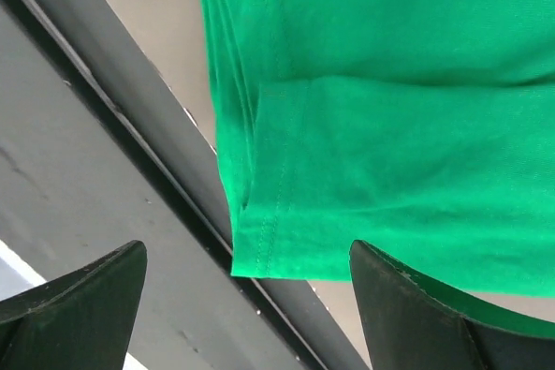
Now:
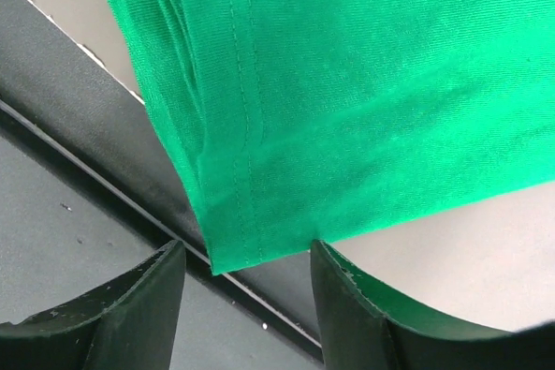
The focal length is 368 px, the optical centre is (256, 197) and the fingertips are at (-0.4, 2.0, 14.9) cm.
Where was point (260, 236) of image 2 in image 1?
[269, 262]
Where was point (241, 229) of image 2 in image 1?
[258, 254]
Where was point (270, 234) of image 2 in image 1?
[276, 263]
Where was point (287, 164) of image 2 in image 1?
[303, 224]
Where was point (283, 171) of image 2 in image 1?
[299, 227]
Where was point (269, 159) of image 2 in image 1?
[291, 218]
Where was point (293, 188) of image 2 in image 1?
[303, 240]
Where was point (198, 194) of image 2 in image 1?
[236, 222]
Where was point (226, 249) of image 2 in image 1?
[243, 263]
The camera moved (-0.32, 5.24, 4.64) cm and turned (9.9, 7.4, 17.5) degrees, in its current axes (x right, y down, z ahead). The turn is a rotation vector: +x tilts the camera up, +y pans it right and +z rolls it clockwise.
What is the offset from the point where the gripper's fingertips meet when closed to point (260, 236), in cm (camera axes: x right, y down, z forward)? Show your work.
In image 1: (269, 262)
Lens distortion: small
Without the rotation = (269, 262) rotated by (-9.9, -7.4, -17.5) degrees = (251, 329)
Shift in y = 329 − 236 = 93 px
Pixels from centre = 329 − 197 = 132 px
Depth = (focal length × move down − pixels from centre × move ahead) ÷ shift = (368 × 5.24 − 132 × 4.64) ÷ 93 = (1928.32 − 612.48) ÷ 93 = 1315.84 ÷ 93 = 14.1 cm
Right of the camera = (x − centre x) × depth ÷ focal length = (260 − 256) × 14.1 ÷ 368 = 0.2 cm
Down from the camera = (y − centre y) × depth ÷ focal length = (236 − 197) × 14.1 ÷ 368 = 1.5 cm
From the fingertips = (right, down, depth) − fingertips = (0.2, 1.5, 14.1) − (-0.4, 2.0, 14.9) = (0.6, -0.5, -0.8) cm
Between the fingers? yes
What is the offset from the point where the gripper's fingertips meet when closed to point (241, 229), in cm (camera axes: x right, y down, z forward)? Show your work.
In image 1: (258, 254)
Lens distortion: small
Without the rotation = (258, 254) rotated by (-9.9, -7.4, -17.5) degrees = (238, 325)
Shift in y = 325 − 229 = 96 px
Pixels from centre = 325 − 197 = 128 px
Depth = (focal length × move down − pixels from centre × move ahead) ÷ shift = (368 × 5.24 − 128 × 4.64) ÷ 96 = (1928.32 − 593.92) ÷ 96 = 1334.4 ÷ 96 = 13.9 cm
Right of the camera = (x − centre x) × depth ÷ focal length = (241 − 256) × 13.9 ÷ 368 = -0.6 cm
Down from the camera = (y − centre y) × depth ÷ focal length = (229 − 197) × 13.9 ÷ 368 = 1.2 cm
From the fingertips = (right, down, depth) − fingertips = (-0.6, 1.2, 13.9) − (-0.4, 2.0, 14.9) = (-0.2, -0.8, -1.0) cm
Between the fingers? maybe
